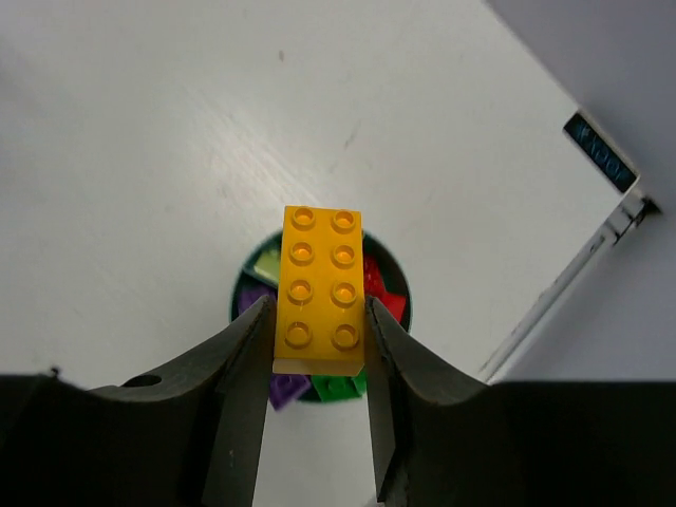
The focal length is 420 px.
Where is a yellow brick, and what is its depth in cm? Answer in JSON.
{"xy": [320, 305], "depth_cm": 14.5}
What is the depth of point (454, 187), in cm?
45.6
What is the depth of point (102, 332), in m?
0.40
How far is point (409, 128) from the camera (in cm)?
44.9
